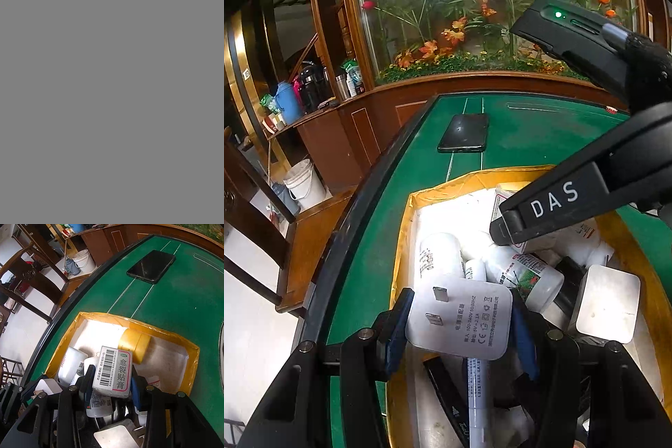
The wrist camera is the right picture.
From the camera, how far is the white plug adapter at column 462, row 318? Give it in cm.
9.0 cm.
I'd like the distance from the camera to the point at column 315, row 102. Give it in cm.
Estimated at 108.4 cm.
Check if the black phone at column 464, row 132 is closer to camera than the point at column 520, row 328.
no
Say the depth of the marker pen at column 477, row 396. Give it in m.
0.085 m from the camera.
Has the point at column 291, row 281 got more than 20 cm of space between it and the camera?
yes
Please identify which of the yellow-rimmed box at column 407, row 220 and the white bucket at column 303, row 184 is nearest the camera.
The yellow-rimmed box sits closer.
